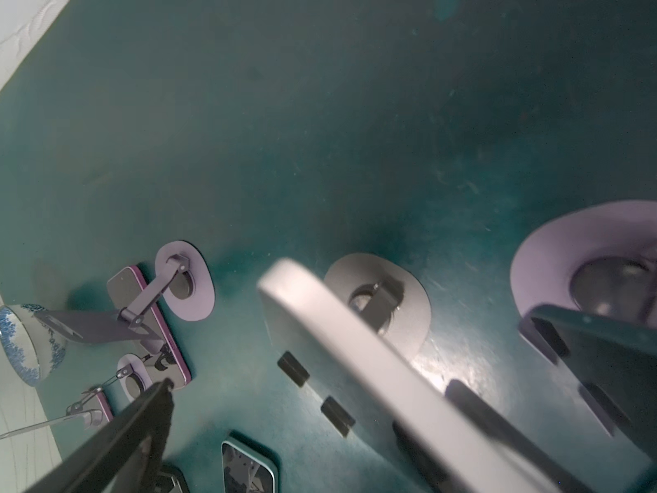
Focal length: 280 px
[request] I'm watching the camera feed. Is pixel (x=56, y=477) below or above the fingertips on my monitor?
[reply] Below
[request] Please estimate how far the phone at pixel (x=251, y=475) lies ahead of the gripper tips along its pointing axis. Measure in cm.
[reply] 10.4 centimetres
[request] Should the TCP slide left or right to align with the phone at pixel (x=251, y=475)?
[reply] Left
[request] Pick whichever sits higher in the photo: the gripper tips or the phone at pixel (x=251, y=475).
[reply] The gripper tips
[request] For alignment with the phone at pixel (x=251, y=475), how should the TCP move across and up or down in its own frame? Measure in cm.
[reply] Left 5.9 centimetres, down 26.6 centimetres
